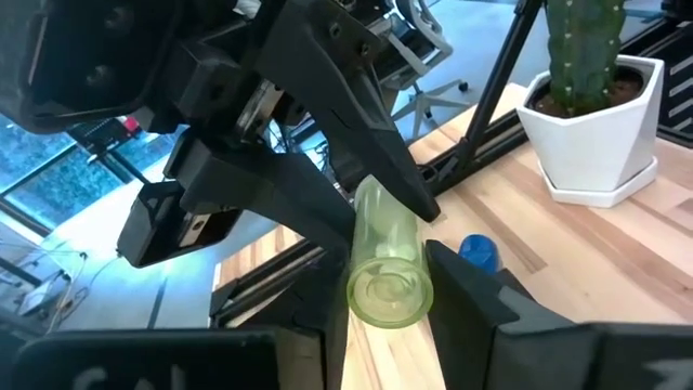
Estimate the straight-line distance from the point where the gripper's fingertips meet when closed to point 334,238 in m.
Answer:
0.028

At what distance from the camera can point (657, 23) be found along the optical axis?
543 millimetres

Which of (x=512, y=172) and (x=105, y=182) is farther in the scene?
(x=105, y=182)

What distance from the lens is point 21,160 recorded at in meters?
3.779

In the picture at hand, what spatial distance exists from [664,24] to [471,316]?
720mm

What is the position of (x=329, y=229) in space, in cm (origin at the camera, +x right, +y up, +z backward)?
(-0.8, -1.1, -13.1)

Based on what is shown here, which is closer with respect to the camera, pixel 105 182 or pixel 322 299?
pixel 322 299

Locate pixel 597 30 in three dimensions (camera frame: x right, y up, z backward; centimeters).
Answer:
(23.5, 15.9, -33.0)

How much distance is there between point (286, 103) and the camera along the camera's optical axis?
14.8 cm

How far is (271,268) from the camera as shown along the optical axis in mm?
670

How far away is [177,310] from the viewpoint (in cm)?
240.6

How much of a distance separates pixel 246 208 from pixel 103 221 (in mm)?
5171

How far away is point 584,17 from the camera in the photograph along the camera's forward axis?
325mm

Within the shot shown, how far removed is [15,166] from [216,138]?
5138 millimetres

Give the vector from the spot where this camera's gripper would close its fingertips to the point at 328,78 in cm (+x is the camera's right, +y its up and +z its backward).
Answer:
(-1.7, 5.8, -0.4)

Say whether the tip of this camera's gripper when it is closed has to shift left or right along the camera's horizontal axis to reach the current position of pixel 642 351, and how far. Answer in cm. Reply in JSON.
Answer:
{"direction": "right", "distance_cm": 2.0}

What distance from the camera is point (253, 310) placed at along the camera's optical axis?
625 millimetres

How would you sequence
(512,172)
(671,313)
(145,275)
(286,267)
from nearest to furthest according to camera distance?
(671,313)
(512,172)
(286,267)
(145,275)

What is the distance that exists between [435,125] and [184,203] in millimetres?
2313

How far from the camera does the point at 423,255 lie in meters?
0.096

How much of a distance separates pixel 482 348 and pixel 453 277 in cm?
1.9

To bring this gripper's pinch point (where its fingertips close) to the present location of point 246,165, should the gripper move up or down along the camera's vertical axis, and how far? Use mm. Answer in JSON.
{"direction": "up", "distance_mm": 32}

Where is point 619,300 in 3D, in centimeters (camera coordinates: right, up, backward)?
(27.6, -10.4, -35.5)

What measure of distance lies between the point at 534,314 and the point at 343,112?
0.081 m

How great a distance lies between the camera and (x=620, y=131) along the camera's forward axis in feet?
1.202

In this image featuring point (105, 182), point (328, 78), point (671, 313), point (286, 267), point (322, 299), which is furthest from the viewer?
point (105, 182)

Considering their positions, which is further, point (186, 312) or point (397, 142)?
point (186, 312)
